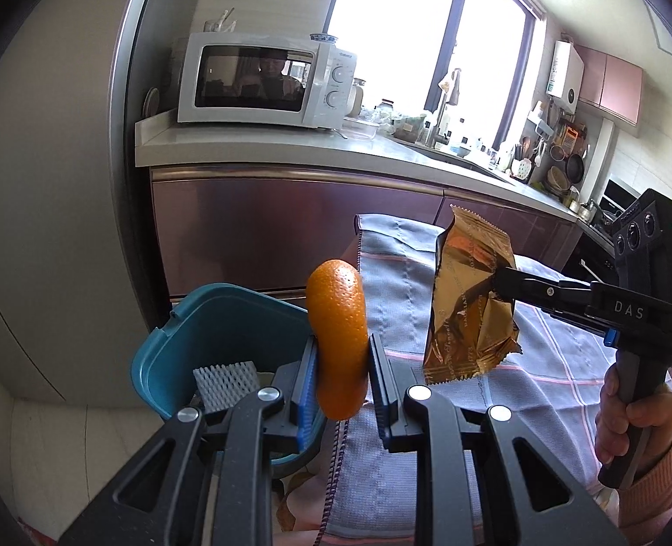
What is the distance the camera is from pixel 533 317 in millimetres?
314

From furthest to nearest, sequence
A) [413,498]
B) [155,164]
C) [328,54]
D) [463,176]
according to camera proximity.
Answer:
1. [463,176]
2. [328,54]
3. [155,164]
4. [413,498]

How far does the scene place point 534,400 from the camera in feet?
0.627

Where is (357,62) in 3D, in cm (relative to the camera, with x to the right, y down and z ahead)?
(5.2, -56.5, 55.4)

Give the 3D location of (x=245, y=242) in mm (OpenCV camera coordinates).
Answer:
(-198, -66, 560)

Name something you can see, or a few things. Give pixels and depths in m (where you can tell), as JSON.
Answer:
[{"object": "teal bin", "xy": [182, 341], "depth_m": 0.273}, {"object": "white foam net", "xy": [226, 383]}, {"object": "grey checked cloth", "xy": [390, 494], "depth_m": 0.122}, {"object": "white microwave", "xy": [270, 81], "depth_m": 0.516}]

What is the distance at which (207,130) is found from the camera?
48.2 cm

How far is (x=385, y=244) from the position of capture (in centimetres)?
34.5

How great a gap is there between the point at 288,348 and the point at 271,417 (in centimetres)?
27.8

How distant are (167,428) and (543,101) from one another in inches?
88.18

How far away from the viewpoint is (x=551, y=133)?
126.5 cm

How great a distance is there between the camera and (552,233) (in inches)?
44.56

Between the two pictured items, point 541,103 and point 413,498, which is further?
point 541,103

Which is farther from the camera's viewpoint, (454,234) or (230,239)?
(230,239)

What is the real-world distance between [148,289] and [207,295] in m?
0.343

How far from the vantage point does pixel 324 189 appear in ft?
1.798

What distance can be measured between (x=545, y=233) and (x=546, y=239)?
52mm

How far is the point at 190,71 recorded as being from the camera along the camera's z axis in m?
0.425
